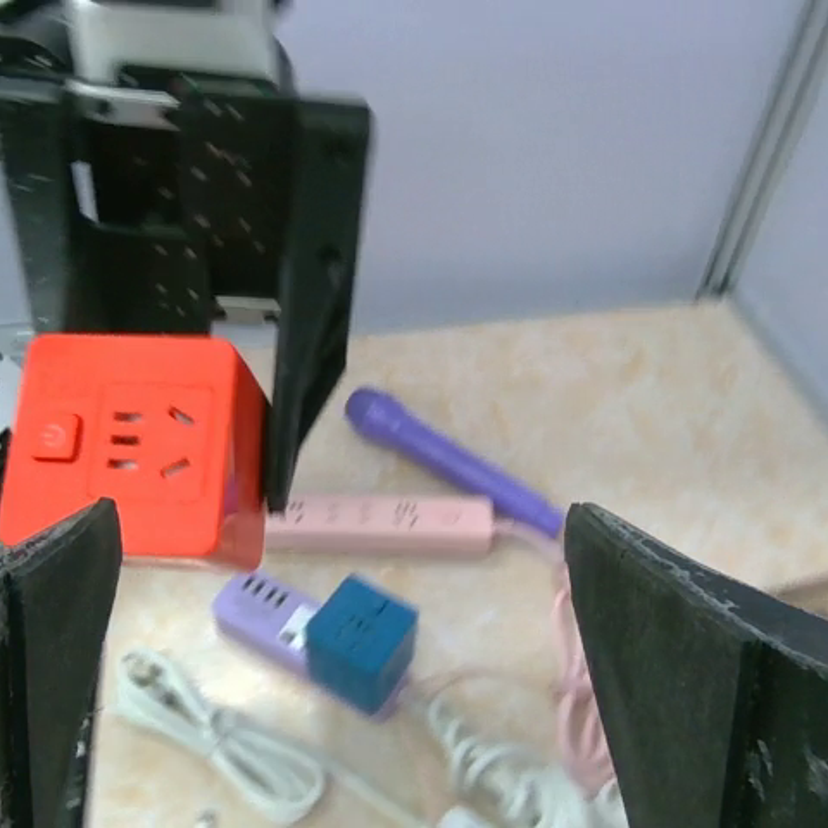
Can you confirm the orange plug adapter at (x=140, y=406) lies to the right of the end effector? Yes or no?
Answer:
No.
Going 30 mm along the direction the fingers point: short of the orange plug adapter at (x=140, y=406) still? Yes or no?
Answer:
Yes.
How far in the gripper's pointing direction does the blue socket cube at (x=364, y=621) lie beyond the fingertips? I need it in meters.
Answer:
0.141
